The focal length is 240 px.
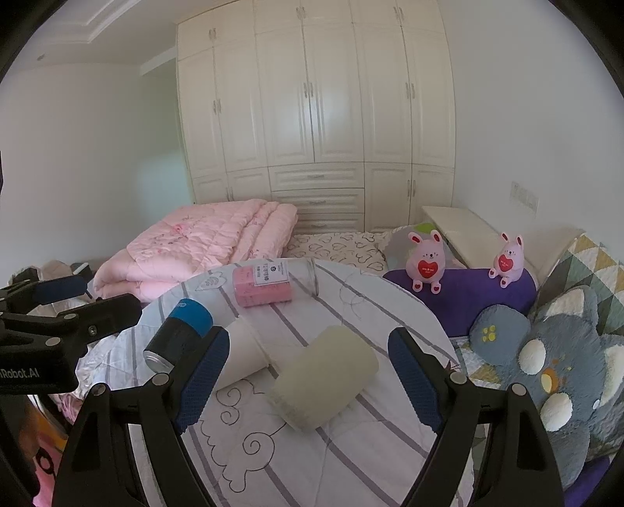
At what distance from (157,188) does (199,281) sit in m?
2.766

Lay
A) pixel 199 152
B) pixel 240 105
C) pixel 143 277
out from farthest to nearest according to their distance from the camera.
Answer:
pixel 199 152, pixel 240 105, pixel 143 277

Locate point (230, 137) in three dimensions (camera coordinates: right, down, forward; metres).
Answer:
(-0.657, -1.116, 1.773)

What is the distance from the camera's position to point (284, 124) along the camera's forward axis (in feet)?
5.508

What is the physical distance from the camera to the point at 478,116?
1052 millimetres

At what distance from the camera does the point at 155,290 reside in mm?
899

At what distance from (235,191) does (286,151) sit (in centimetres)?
58.1

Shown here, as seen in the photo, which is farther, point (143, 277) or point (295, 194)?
point (295, 194)

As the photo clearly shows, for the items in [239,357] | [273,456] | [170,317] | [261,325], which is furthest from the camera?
[261,325]

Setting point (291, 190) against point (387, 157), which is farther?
point (291, 190)

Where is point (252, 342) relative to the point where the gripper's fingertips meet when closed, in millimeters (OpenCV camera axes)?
(-61, 46, 121)

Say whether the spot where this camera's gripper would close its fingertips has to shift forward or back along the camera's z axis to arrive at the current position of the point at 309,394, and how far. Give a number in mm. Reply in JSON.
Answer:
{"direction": "forward", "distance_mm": 63}

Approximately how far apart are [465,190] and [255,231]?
1548 millimetres

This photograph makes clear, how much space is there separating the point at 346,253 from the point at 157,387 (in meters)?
1.359

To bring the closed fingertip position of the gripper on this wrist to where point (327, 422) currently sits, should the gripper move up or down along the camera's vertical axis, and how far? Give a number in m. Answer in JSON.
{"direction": "down", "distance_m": 0.127}

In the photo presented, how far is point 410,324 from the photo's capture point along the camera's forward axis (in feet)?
1.060

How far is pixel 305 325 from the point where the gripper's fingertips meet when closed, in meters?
0.225

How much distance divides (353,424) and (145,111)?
3406 millimetres

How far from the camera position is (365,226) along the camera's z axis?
2.005 metres

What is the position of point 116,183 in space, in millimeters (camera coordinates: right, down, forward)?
(-2067, -905, 1882)

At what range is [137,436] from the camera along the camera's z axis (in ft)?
0.586

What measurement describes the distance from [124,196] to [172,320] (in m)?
2.684

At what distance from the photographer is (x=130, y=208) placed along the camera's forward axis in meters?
2.134

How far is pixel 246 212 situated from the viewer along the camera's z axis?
1380 millimetres

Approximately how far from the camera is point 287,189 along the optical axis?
76.73 inches

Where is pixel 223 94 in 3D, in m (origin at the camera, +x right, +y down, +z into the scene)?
(-0.711, -1.464, 1.568)

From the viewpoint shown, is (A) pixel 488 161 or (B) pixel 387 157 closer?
(A) pixel 488 161
